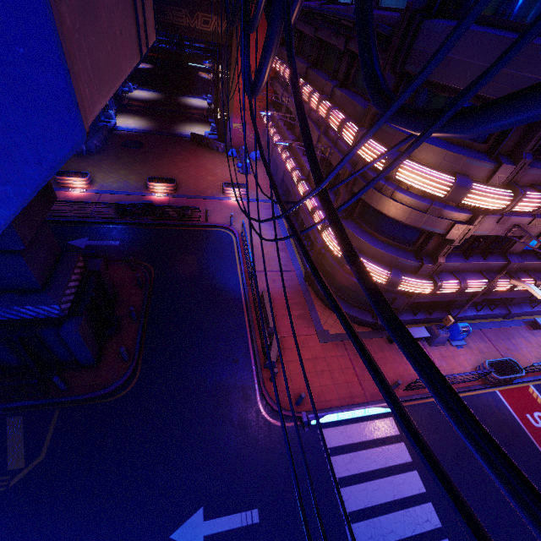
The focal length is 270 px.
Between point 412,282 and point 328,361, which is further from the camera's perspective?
point 328,361

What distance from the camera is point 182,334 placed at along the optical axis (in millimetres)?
13953

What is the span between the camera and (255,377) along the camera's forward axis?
13031 mm

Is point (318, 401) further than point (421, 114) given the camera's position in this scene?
Yes

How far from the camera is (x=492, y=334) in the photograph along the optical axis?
17578 millimetres

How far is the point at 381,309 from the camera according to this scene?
1.21 meters

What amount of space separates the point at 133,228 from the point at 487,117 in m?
21.0

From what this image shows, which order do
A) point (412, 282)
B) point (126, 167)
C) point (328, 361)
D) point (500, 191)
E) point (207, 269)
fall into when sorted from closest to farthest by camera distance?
point (500, 191), point (412, 282), point (328, 361), point (207, 269), point (126, 167)

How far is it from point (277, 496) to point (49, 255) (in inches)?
482

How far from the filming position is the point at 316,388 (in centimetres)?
1297

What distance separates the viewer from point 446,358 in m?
15.6

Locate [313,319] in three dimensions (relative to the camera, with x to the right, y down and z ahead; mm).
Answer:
(2505, 2853, 15875)

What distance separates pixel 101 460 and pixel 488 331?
72.2 feet

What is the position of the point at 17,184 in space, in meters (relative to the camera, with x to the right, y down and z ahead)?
(-3.72, -1.26, 3.97)

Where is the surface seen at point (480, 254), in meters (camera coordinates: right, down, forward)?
(10.67, -0.84, 13.74)

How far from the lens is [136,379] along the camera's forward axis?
1203 centimetres

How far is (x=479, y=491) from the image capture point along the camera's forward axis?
1126 centimetres

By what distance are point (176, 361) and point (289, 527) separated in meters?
7.76

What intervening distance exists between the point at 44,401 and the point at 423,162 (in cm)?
1719

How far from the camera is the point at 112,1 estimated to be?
5074 mm

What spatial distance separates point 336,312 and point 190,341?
1348 cm

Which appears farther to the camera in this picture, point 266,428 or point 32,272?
point 266,428

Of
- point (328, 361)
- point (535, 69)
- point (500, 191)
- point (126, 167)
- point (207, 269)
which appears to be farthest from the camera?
point (126, 167)
